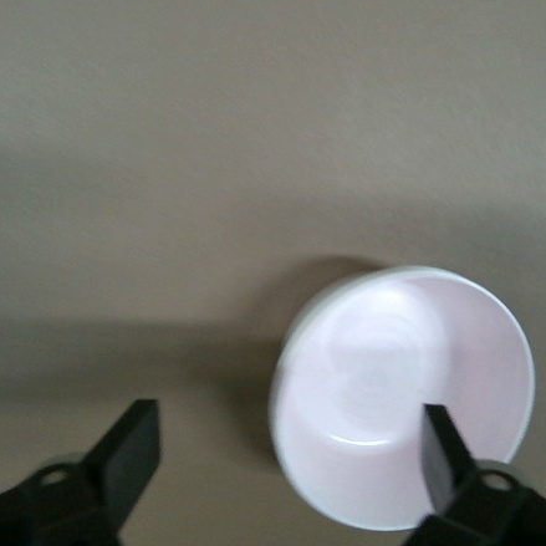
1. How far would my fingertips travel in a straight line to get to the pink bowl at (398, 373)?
85 mm
